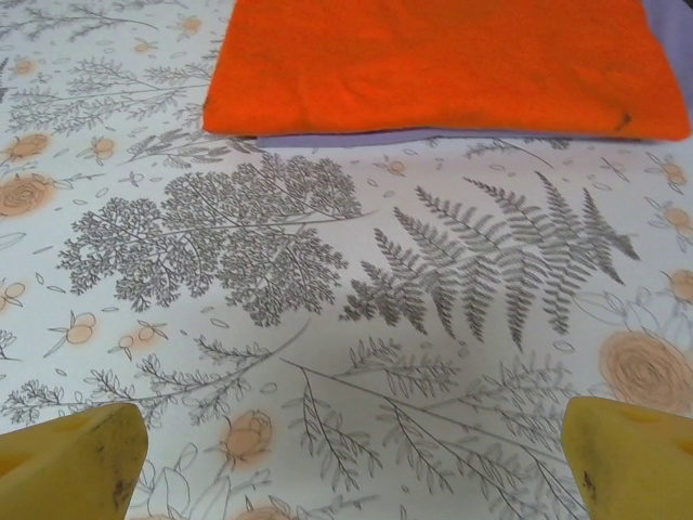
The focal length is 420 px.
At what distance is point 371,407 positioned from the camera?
17.6cm

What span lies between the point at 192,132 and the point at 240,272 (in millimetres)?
106

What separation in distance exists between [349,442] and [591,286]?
13.9cm

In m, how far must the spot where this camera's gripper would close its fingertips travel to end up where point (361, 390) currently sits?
0.089

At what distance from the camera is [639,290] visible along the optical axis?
0.677 ft

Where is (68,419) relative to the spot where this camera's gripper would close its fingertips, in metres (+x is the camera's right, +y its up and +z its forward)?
(-0.056, 0.004, -0.011)

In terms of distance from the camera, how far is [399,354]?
0.617 ft

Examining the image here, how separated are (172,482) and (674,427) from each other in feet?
0.532

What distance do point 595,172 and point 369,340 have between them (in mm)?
170

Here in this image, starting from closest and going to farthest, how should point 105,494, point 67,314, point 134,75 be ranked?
point 105,494 < point 67,314 < point 134,75

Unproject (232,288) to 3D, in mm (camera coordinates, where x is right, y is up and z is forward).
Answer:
(-57, -14, 204)

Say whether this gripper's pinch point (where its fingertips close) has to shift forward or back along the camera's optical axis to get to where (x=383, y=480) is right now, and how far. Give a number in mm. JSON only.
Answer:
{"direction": "forward", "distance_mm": 69}

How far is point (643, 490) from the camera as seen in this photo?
2.76 inches

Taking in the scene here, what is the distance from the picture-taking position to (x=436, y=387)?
0.181m

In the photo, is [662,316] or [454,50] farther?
[454,50]

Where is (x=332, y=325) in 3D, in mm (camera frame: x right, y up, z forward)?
(-8, -30, 195)

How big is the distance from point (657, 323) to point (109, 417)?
0.225m

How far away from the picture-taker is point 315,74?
22.9 centimetres

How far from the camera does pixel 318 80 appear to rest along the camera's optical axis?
22.6cm

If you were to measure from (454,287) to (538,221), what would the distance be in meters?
0.065

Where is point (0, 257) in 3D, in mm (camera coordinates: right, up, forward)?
(-176, 1, 210)

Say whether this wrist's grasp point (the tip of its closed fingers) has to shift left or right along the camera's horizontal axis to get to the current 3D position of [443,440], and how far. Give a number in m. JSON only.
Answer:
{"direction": "right", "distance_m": 0.037}

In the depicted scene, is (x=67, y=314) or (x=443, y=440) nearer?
(x=443, y=440)

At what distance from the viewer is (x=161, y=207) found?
0.748 feet

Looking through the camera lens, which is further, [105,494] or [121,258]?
[121,258]

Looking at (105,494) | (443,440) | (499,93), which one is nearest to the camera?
(105,494)

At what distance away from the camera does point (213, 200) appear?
9.09 inches
